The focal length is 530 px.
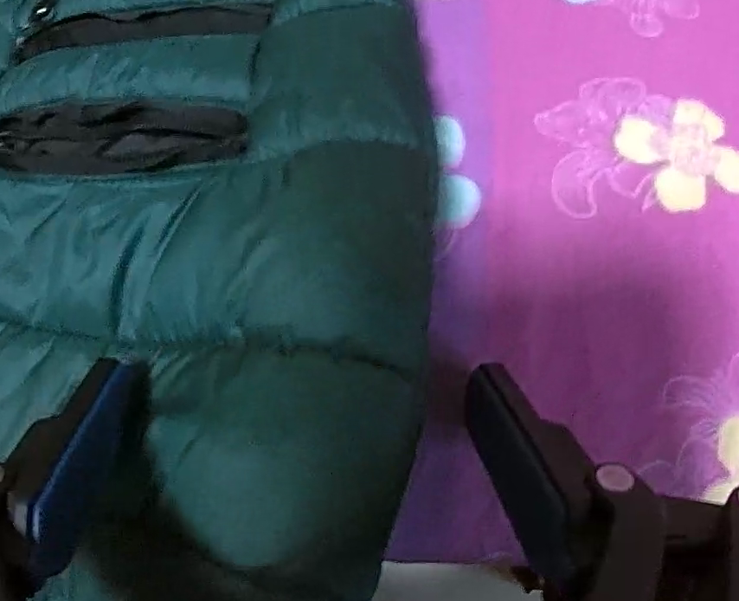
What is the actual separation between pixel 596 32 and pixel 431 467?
0.139 m

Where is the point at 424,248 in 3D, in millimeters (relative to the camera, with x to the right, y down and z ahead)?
(12, -11, 114)

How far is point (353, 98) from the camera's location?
0.114 m

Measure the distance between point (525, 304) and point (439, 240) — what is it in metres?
0.029

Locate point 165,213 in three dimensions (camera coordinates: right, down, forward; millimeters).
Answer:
(-48, -20, 117)

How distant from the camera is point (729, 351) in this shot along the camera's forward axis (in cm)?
11.8

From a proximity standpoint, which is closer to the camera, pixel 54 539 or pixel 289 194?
pixel 54 539

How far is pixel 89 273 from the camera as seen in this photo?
0.118m

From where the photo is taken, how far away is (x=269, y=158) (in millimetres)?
117

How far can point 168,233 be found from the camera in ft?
0.376

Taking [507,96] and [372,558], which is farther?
[507,96]

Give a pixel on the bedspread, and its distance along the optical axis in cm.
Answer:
(707, 26), 13.7 cm

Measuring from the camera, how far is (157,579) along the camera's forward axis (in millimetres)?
88

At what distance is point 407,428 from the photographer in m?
0.100

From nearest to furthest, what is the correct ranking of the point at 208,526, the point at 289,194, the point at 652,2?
the point at 208,526, the point at 289,194, the point at 652,2

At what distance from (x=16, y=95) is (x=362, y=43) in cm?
12.6

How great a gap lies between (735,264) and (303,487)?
0.408 ft

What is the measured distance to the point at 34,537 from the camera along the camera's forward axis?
62 millimetres
